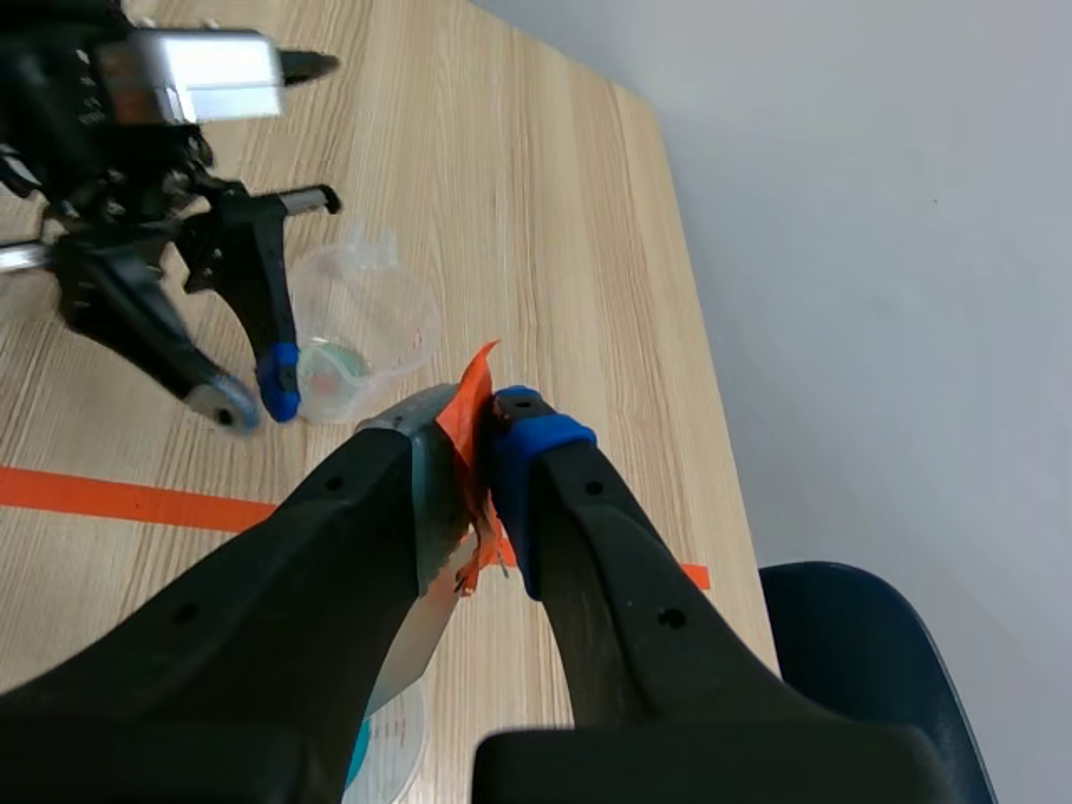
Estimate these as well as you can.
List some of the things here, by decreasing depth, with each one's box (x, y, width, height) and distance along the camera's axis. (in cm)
1. dark blue chair: [760, 563, 237, 241]; 55.2 cm
2. clear plastic cup: [288, 243, 153, 181]; 49.3 cm

